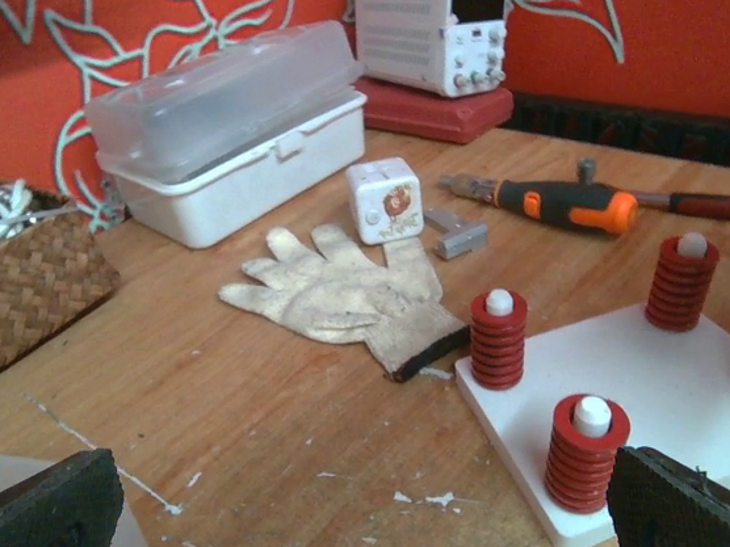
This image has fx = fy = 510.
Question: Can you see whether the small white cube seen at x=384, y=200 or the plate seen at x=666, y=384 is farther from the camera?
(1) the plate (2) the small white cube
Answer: (2) the small white cube

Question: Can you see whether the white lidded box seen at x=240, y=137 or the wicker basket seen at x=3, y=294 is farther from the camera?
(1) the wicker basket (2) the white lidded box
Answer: (2) the white lidded box

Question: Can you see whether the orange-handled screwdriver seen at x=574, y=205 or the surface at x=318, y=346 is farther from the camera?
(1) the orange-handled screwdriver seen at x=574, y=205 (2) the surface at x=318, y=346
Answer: (1) the orange-handled screwdriver seen at x=574, y=205

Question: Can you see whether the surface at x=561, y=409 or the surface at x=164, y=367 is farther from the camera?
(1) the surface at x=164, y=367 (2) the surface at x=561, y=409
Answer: (1) the surface at x=164, y=367

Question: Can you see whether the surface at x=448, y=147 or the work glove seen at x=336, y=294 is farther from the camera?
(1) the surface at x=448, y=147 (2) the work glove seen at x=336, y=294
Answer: (1) the surface at x=448, y=147

